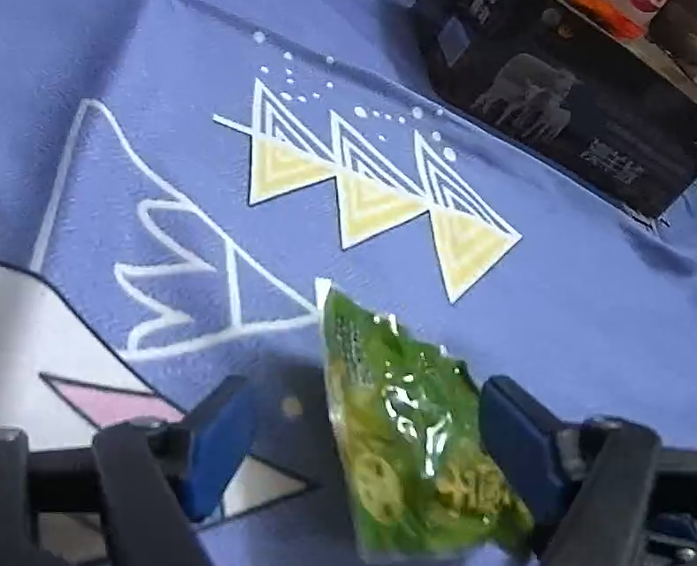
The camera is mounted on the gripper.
Tell me if the point at [675, 365] is nearer to the camera than 21 cm. (yes/no) no
Estimate the camera's range to the point at [563, 438]. (Unit: cm) about 10.0 cm
Estimate the real-world distance between the point at [563, 438] and the point at [112, 453]. (Unit: cm) about 6.9 cm
Distance to the point at [463, 323] exceeds distance to the point at [136, 298] by how much in cm? about 7.4 cm
How long would a straight line from the point at [259, 63] to the point at [463, 323] be in cm? about 13.4 cm
The point at [226, 161] — depth in cm? about 21.5 cm
Which is farther away in this picture, the point at [259, 63] or the point at [112, 453]? the point at [259, 63]
What is the direct line distance between the point at [675, 365] and the point at [136, 298] in cm? about 27.3 cm
